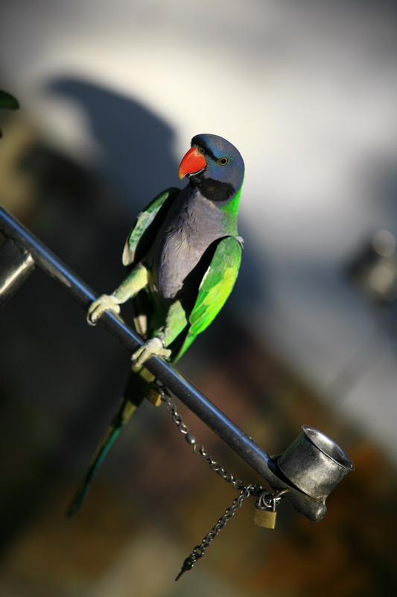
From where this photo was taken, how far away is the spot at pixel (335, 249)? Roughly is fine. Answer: 810 millimetres
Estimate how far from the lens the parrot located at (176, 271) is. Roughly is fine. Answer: 553 millimetres
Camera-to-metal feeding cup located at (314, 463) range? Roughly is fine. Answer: 459 millimetres
